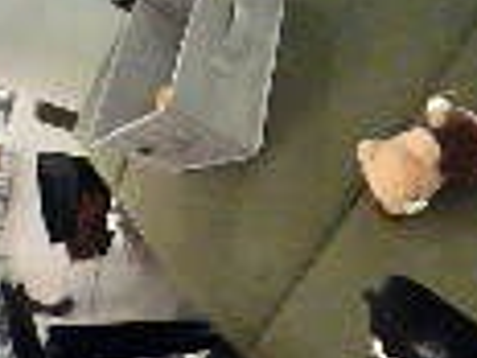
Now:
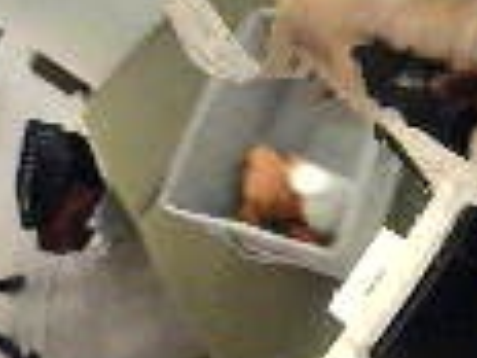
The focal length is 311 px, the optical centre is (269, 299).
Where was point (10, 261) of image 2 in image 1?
[58, 288]
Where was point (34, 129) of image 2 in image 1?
[44, 158]
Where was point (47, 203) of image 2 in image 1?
[64, 215]
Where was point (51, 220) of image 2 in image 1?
[72, 226]
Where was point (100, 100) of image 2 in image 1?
[83, 116]
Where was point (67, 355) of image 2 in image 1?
hidden
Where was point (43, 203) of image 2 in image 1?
[61, 216]
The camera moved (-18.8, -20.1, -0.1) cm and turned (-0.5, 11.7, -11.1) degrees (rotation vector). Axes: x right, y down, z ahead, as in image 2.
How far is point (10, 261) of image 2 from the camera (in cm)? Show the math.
In image 1: (58, 288)
Lens distortion: too large to triangulate
Estimated depth ≈ 181.0 cm
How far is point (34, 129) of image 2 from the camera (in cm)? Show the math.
In image 1: (44, 158)
Lens distortion: too large to triangulate
Estimated depth ≈ 92.3 cm
